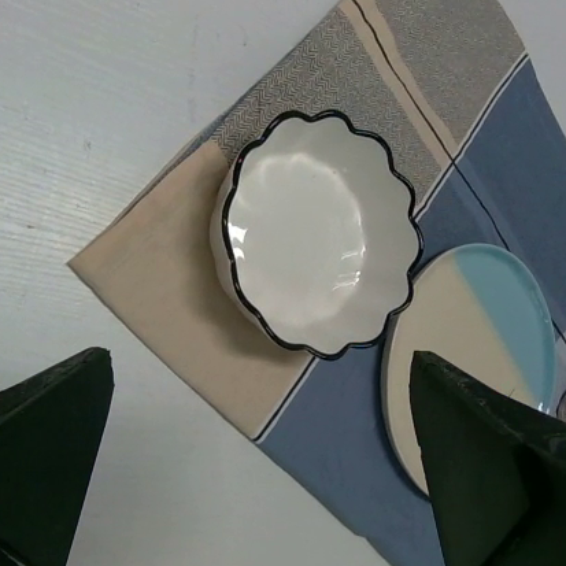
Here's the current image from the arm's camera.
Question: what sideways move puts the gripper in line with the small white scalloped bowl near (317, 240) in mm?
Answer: right 29

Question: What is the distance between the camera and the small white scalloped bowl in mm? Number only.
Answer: 344

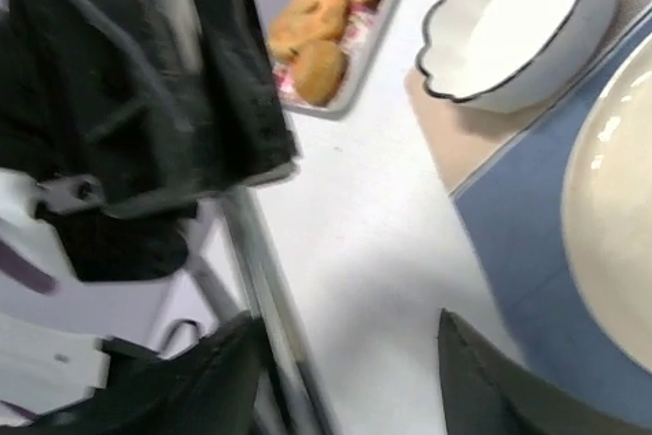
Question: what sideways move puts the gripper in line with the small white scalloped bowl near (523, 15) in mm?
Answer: right 109

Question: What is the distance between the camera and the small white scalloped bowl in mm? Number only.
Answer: 368

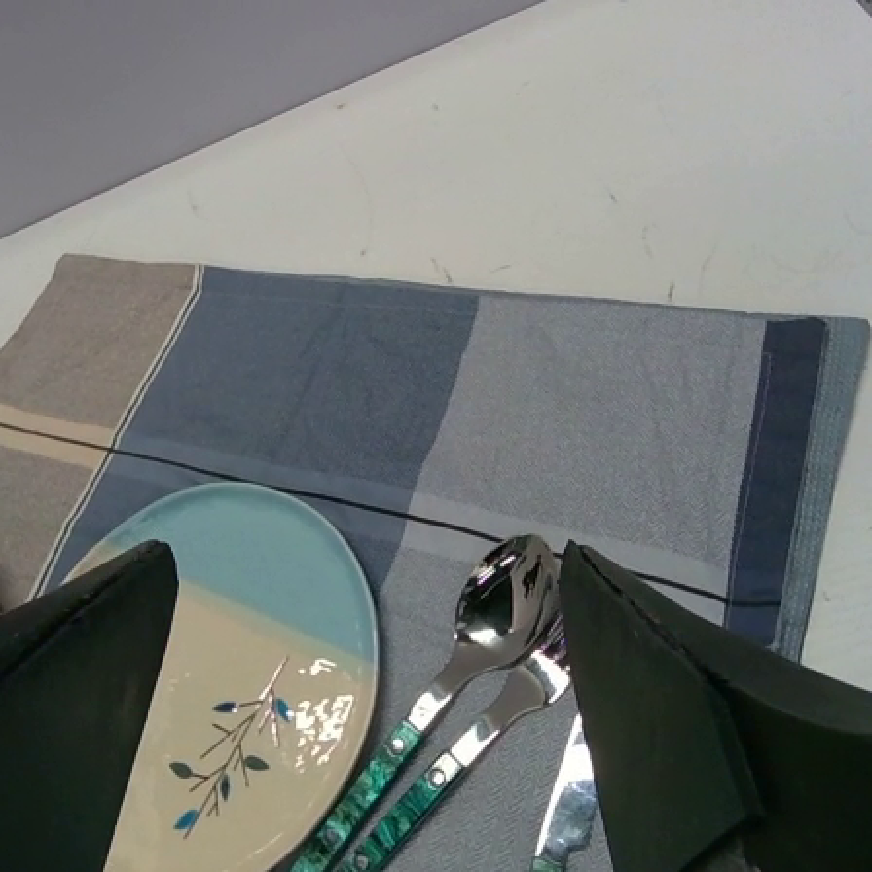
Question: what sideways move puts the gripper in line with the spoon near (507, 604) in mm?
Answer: right 53

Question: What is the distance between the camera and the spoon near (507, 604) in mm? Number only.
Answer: 329

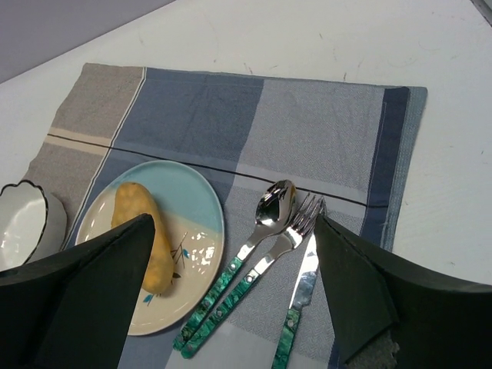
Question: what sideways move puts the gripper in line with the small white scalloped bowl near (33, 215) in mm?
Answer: left 309

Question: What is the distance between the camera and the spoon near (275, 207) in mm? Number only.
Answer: 317

